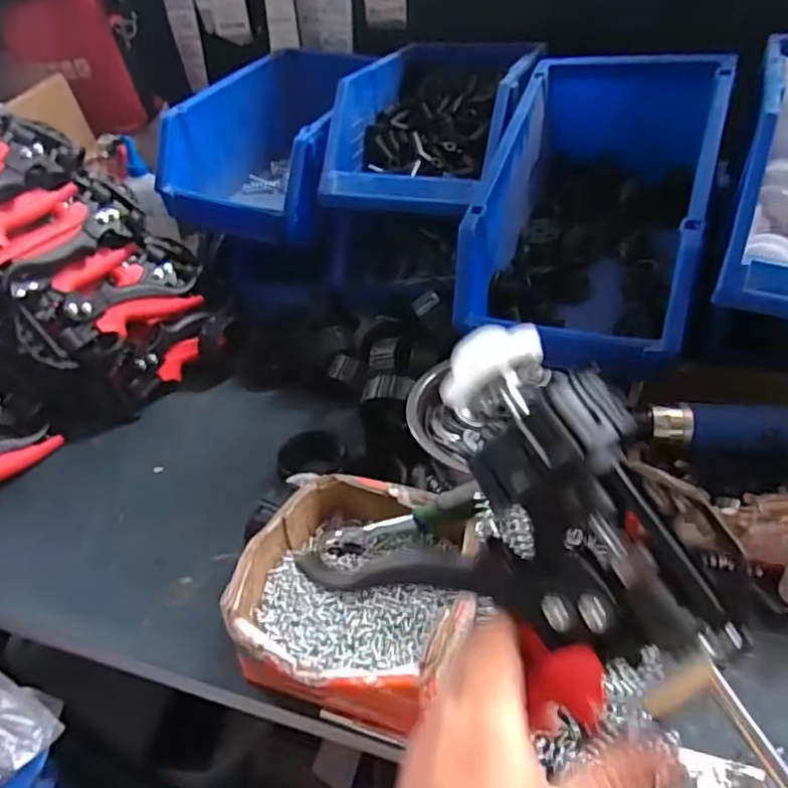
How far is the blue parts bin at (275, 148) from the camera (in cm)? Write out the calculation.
Edges: (169, 213), (370, 60)
Real size ~ 35.2 cm
Apparent size = sqrt((370 - 169)**2 + (213 - 60)**2) = 253 px
Focal length ~ 620 px
Depth = focal length * real size / apparent size = 620 * 35.2 / 253 = 86.3 cm
